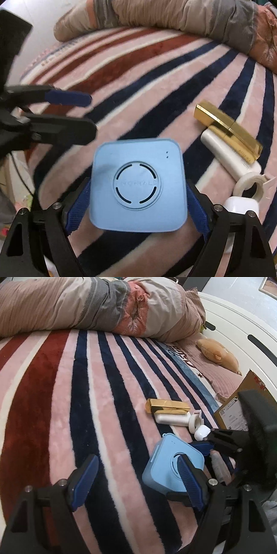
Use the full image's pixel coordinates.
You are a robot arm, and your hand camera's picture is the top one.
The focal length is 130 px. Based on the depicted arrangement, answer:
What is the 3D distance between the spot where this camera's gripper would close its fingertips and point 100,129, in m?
0.082

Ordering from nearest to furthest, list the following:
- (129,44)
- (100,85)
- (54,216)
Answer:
(54,216) < (100,85) < (129,44)

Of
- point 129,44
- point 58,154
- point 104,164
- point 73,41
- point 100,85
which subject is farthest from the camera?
point 73,41

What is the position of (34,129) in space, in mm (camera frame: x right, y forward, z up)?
(-63, 62, 7)

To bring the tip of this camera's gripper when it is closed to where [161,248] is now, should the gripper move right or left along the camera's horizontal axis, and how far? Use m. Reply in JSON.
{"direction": "right", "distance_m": 0.023}

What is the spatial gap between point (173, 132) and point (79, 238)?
16.1cm

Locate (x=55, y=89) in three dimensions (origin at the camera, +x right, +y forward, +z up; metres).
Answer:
(-0.095, 0.121, 0.058)

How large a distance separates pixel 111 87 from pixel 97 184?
0.541 ft

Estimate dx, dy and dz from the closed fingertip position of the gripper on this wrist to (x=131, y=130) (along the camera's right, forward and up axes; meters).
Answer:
(-0.007, 0.029, 0.052)

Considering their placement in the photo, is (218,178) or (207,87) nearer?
(218,178)

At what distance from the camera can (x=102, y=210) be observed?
0.090 m

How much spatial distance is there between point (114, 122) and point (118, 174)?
8.2 centimetres

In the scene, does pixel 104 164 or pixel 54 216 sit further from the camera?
pixel 104 164

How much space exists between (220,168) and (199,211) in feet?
0.225

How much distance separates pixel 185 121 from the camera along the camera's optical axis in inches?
6.06

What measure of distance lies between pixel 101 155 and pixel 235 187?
13.4 centimetres

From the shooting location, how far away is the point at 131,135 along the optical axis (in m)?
0.153

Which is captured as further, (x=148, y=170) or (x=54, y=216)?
(x=148, y=170)

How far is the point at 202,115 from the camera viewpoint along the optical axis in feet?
0.414

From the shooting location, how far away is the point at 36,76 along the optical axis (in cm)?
34.7

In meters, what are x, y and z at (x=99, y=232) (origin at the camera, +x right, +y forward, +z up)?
(-0.039, 0.103, -0.093)

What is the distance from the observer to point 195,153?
133mm

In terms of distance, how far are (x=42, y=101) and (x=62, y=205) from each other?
116mm

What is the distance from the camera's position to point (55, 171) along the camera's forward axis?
0.467ft

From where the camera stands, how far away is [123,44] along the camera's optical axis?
32.1 centimetres

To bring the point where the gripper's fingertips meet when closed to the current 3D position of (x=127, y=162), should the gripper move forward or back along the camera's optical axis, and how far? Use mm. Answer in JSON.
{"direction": "back", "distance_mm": 19}

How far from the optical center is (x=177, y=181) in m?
0.094
